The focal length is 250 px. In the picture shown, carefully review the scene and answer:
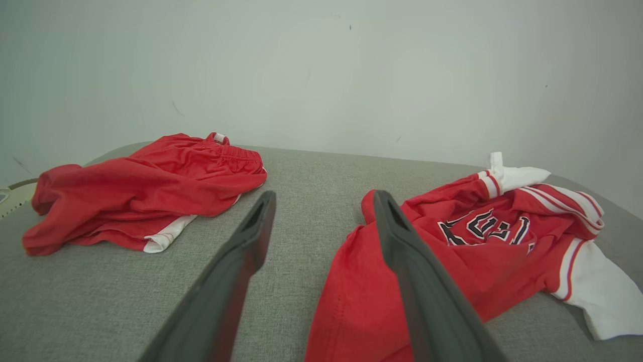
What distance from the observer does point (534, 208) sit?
0.288 meters

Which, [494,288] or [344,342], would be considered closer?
[344,342]

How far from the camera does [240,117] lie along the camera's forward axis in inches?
23.26

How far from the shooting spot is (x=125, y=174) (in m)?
0.230

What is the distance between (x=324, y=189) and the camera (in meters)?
0.333

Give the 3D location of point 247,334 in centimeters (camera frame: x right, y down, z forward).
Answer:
(-5.2, 11.7, 17.6)

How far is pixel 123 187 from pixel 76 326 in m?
0.119

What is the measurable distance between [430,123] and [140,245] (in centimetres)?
64.8

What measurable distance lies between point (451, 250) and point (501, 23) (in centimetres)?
62.9

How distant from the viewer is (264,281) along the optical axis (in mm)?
209

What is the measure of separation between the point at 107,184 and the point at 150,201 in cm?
4.2

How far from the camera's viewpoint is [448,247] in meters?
0.200

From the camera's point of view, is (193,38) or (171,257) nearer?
(171,257)

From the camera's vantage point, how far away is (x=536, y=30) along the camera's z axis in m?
0.562

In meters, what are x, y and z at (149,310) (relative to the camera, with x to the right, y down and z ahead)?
(-0.128, 0.103, 0.179)

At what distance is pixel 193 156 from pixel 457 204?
1.120 feet

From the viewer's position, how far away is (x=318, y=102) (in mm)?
591

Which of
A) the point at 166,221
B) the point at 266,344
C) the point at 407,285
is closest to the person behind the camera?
the point at 407,285

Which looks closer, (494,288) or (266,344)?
(266,344)

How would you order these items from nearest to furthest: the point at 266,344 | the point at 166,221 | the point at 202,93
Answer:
the point at 266,344 → the point at 166,221 → the point at 202,93

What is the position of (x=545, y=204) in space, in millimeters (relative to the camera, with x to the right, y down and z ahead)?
(275, 37, 288)

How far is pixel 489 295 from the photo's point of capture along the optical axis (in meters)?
0.197

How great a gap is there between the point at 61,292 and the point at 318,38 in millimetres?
563
